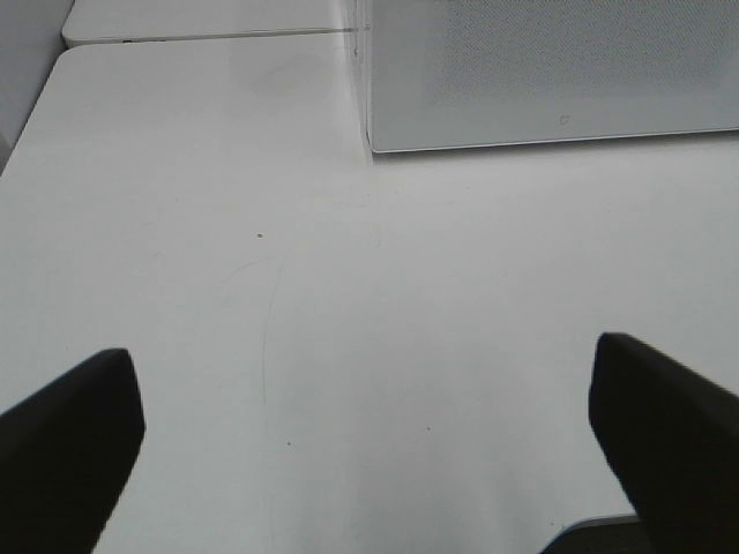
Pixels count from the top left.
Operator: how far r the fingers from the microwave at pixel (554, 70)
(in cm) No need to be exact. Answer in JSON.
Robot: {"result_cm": 44}
